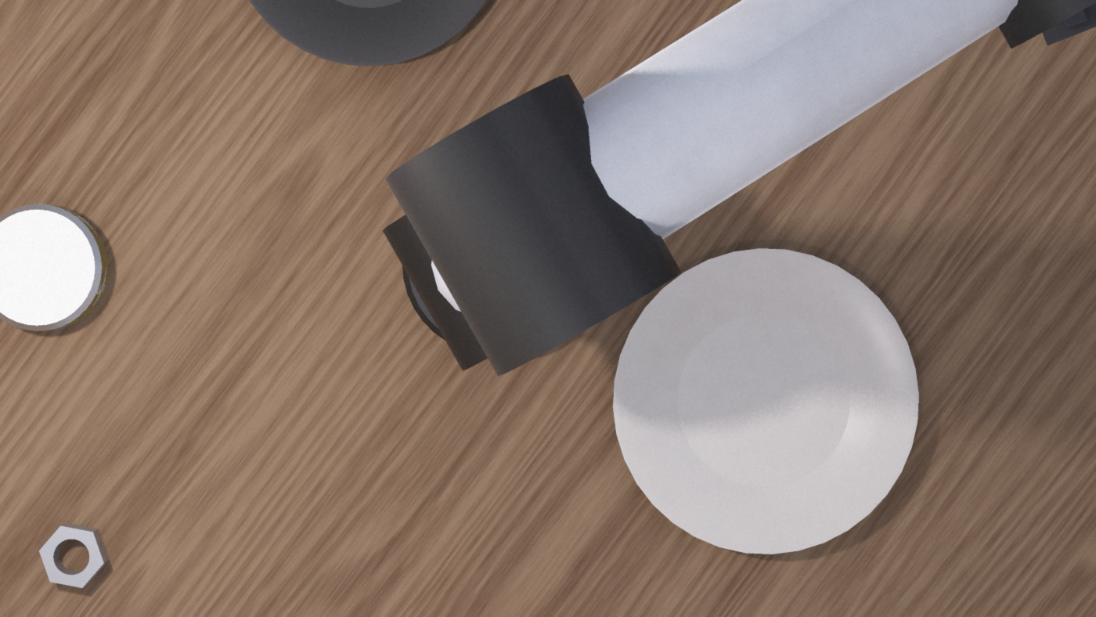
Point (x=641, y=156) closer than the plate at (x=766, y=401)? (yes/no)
Yes.
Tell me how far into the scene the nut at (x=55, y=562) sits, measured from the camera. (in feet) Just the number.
5.6
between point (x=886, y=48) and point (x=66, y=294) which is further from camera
point (x=66, y=294)
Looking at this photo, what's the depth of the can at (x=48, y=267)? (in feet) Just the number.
5.6
